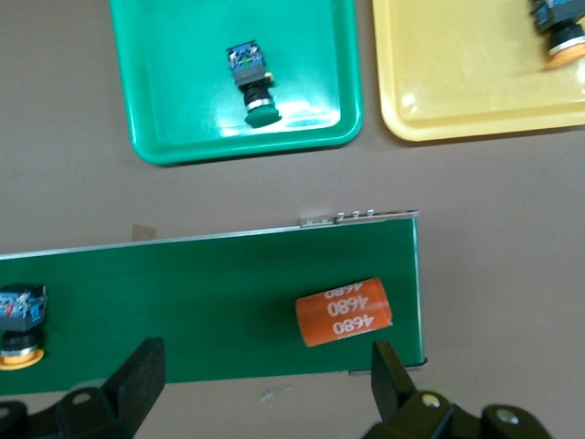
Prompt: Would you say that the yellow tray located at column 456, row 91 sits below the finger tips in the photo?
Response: no

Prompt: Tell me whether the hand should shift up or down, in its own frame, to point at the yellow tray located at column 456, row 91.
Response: up

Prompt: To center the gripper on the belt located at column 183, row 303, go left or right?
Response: left

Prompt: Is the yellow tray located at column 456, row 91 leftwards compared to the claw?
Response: no

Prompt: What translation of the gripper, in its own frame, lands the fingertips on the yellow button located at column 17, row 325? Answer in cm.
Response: left 25.4cm, down 6.0cm, forward 17.0cm

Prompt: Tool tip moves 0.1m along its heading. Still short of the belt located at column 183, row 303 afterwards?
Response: yes

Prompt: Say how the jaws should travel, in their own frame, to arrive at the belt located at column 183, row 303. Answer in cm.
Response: left 9.9cm, down 4.4cm, forward 18.8cm

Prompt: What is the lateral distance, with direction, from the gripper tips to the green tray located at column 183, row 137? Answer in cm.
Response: left 11.4cm

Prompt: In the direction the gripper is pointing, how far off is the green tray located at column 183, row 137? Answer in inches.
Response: 10.1in

